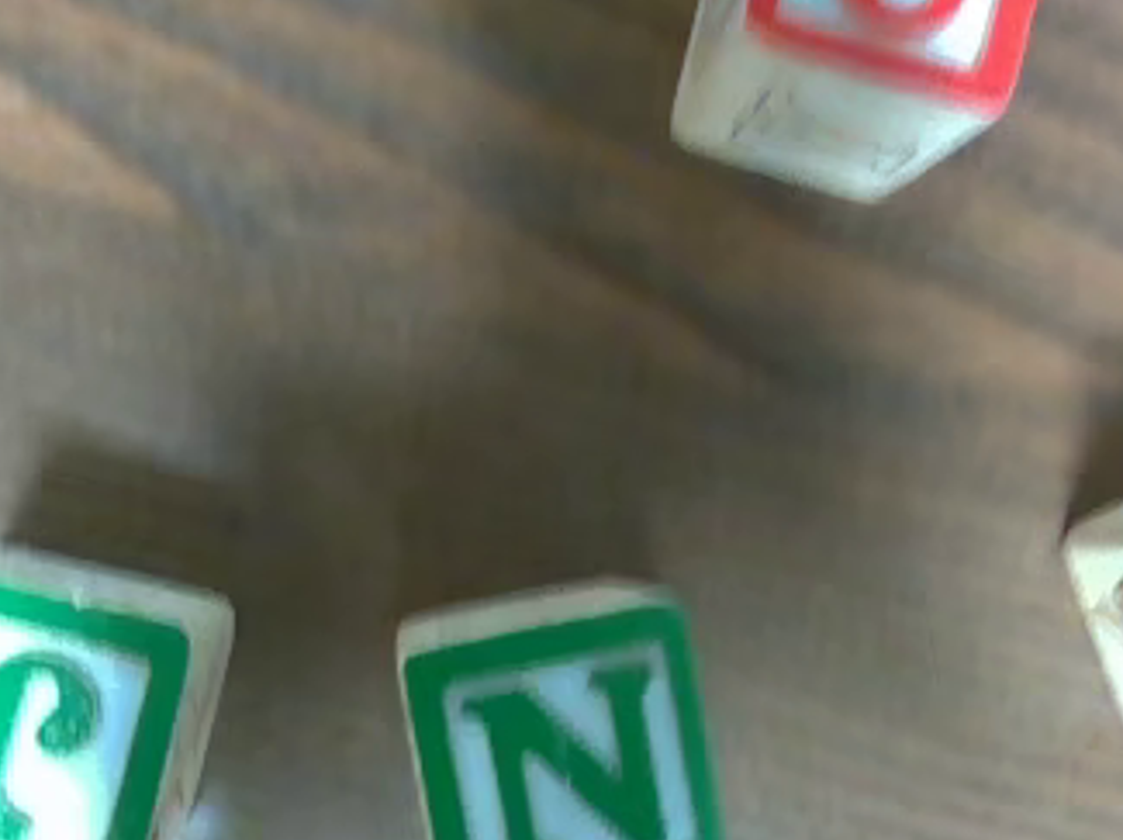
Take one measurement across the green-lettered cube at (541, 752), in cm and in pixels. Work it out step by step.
True span ~ 2.9 cm
Edges: (418, 776), (703, 722)
Span in pixels = sqrt((703 - 418)**2 + (776 - 722)**2) = 290 px
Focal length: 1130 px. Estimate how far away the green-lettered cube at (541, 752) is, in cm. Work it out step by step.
Distance from the camera = focal length * true span / span in pixels = 1130 * 2.9 / 290 = 11.3 cm
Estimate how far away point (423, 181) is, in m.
0.141
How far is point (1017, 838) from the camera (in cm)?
14.8
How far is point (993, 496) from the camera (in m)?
0.147
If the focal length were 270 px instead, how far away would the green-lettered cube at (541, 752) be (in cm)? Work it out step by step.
Distance from the camera = focal length * true span / span in pixels = 270 * 2.9 / 290 = 2.7 cm
